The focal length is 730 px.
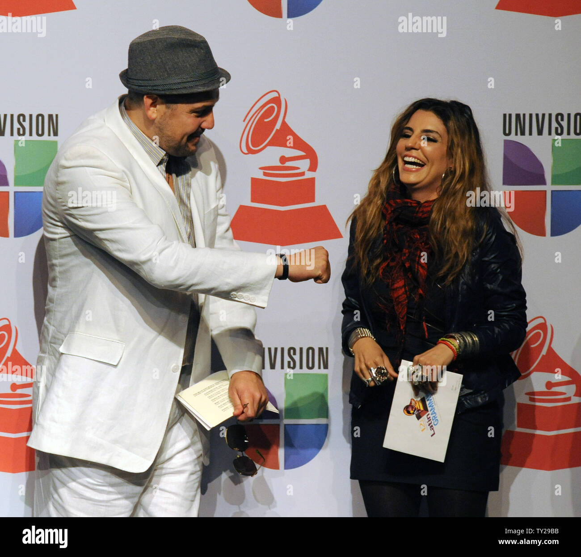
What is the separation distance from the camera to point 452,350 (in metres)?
2.49

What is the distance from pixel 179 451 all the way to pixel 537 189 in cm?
187

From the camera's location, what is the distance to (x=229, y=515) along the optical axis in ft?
10.8

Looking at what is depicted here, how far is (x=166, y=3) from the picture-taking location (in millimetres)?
3039

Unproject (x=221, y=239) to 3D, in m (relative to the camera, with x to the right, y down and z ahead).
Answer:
(-0.27, -0.15, 2.83)

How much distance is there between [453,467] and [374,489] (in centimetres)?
31

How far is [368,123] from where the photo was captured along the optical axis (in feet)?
10.3

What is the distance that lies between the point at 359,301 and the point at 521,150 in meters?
1.04

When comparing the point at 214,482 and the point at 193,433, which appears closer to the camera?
the point at 193,433

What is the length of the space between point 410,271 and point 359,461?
0.74 metres

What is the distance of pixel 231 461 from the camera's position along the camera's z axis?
130 inches

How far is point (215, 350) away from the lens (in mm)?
3248

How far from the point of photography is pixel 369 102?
313cm

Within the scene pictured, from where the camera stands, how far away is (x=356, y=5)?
3.09 m

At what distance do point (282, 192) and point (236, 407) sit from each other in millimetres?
1035

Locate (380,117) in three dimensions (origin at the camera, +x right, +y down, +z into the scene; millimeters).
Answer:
(385, -690, 3141)

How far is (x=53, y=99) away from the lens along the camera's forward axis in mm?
3051

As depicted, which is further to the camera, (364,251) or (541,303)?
(541,303)

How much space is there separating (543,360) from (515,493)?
63 cm

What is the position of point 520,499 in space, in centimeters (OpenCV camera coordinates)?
(106, 102, 335)
